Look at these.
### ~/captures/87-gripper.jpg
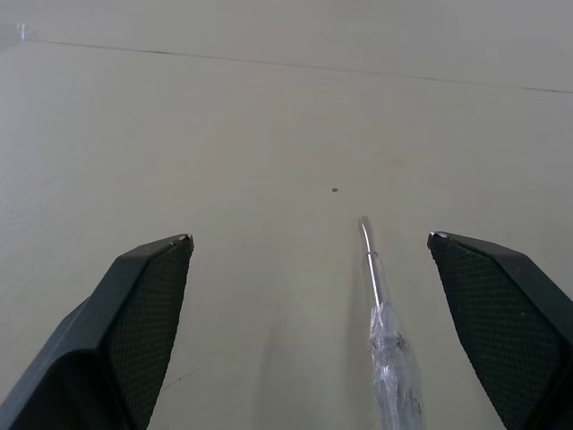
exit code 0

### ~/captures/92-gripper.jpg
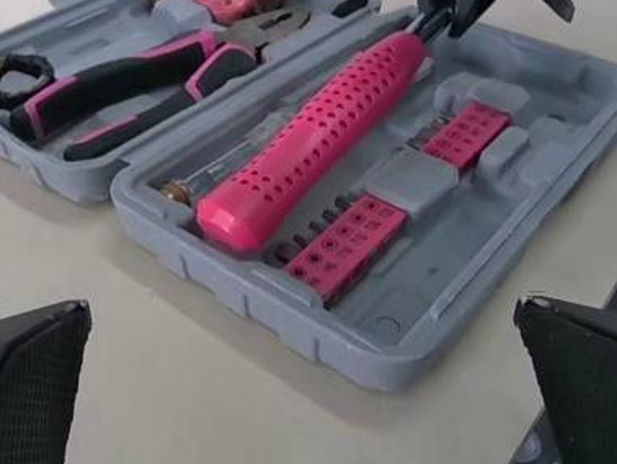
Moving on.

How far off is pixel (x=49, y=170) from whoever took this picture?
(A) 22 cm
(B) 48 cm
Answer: (A) 22 cm
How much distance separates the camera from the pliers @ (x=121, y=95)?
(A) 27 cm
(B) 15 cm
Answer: (A) 27 cm
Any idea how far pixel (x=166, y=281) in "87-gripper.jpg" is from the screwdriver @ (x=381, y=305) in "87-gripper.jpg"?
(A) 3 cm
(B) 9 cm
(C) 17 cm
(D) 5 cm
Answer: (B) 9 cm
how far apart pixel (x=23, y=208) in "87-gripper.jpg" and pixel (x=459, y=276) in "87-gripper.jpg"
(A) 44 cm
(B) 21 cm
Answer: (B) 21 cm
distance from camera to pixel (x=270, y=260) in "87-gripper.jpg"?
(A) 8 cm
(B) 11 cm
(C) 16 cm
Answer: (C) 16 cm
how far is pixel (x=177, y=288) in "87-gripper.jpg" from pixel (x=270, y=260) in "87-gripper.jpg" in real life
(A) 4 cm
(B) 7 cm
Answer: (B) 7 cm
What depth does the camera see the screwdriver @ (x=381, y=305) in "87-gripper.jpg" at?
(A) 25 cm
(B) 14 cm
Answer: (B) 14 cm
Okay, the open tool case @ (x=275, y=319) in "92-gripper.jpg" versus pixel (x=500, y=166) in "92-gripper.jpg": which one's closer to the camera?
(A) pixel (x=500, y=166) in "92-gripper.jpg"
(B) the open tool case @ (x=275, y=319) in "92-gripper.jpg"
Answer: (B) the open tool case @ (x=275, y=319) in "92-gripper.jpg"
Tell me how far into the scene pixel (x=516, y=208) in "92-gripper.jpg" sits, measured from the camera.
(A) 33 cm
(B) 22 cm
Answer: (B) 22 cm
